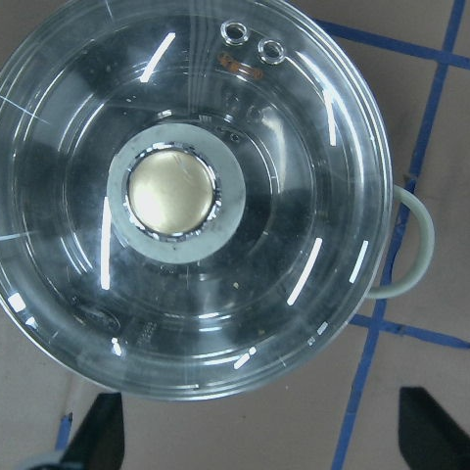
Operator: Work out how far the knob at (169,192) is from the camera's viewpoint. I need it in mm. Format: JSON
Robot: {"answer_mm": 201}
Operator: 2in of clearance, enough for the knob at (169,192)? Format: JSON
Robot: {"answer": false}
